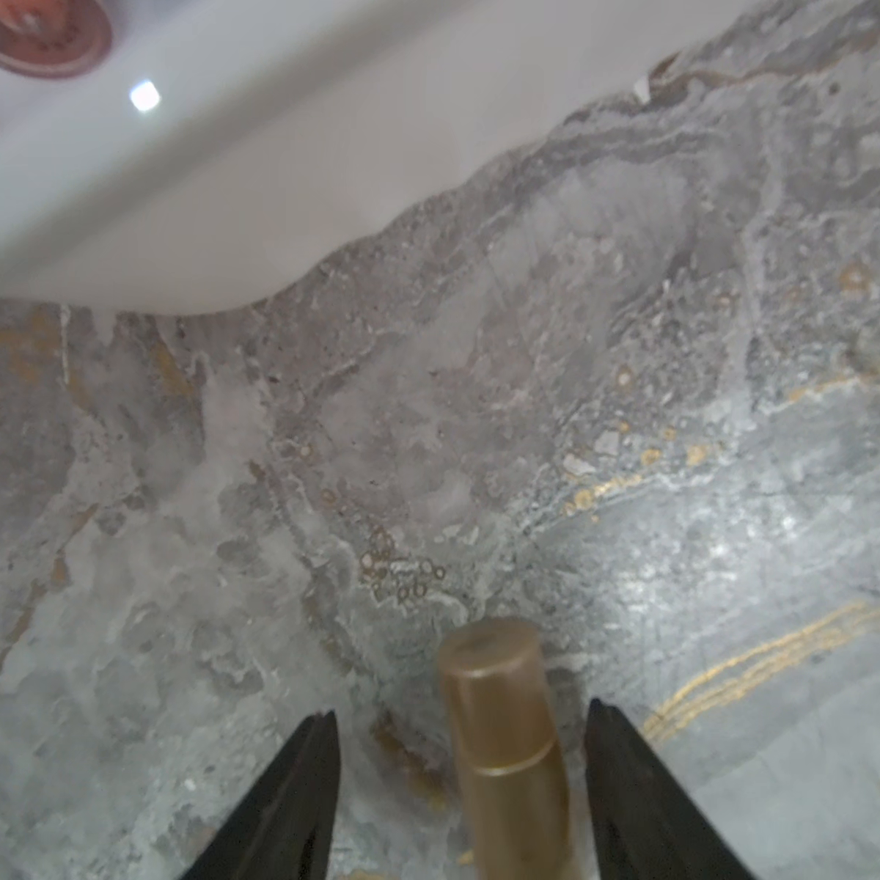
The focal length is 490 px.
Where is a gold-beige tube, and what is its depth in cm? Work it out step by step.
Pixel: (510, 765)
Edge pixels: (455, 761), (558, 743)
Apparent span = sqrt((558 - 455)^2 + (761 - 743)^2) = 105 px
Physical span: about 1.9 cm
Distance = focal length * physical span / apparent span = 490 * 1.9 / 105 = 8.9 cm
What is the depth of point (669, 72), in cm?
8.7
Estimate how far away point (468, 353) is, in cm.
9.4
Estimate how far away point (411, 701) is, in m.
0.101
